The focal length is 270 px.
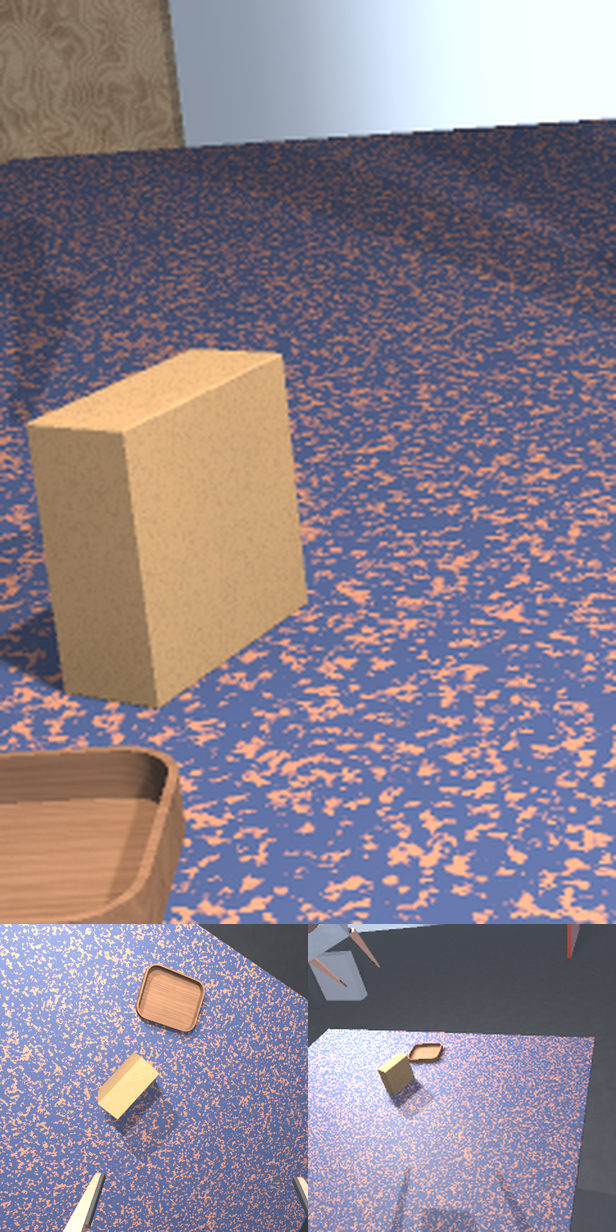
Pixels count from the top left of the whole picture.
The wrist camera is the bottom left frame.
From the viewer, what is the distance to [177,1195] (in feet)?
1.830

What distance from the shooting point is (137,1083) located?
40.5 cm

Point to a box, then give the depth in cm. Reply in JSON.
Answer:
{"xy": [126, 1085], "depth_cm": 40.2}

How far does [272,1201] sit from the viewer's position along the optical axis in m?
0.614

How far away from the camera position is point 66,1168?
0.501 m

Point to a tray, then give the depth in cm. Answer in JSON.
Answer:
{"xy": [169, 998], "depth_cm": 48.3}

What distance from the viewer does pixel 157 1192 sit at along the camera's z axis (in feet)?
1.794

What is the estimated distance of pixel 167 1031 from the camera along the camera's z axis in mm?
495

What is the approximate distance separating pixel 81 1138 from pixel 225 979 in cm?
39.8

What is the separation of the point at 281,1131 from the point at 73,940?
21.92 inches

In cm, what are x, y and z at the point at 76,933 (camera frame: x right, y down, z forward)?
(-12.2, -22.9, 44.0)

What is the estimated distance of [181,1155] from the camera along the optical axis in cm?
54.4

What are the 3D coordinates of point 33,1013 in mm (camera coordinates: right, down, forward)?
(-190, -102, 448)

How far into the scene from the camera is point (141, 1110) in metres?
0.511
